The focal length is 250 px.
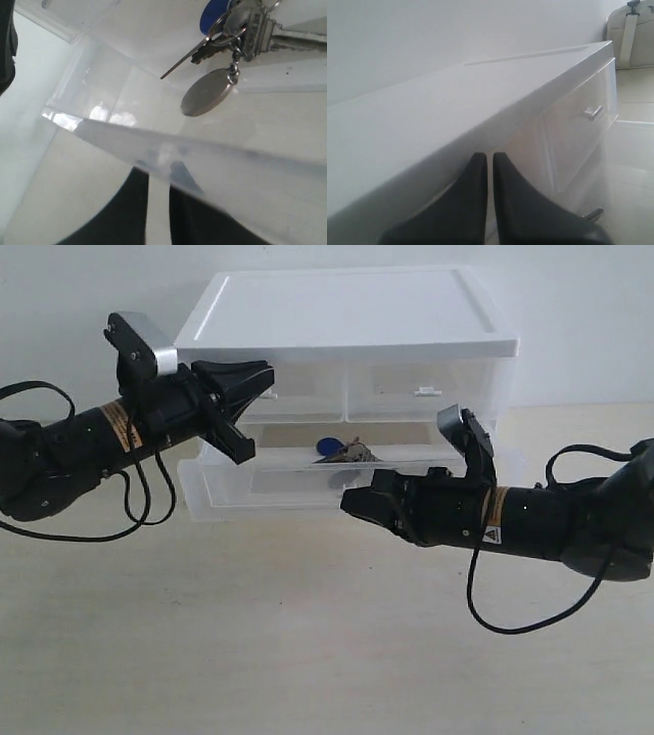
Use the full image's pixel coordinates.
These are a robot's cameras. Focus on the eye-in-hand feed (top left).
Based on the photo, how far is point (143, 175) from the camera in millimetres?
101

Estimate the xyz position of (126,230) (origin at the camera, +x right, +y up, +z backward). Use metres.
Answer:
(-0.009, -0.030, -0.065)

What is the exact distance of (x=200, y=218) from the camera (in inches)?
2.84

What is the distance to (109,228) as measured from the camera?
6.6 cm

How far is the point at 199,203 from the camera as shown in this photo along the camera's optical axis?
8.2 cm

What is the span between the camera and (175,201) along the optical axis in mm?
94

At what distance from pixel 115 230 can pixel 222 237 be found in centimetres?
2.7

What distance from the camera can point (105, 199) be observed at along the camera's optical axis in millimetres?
326

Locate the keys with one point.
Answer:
(245,30)

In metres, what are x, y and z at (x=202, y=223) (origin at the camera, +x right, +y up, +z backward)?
(0.011, -0.031, -0.069)

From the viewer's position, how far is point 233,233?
0.065m

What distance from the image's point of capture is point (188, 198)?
0.085 metres
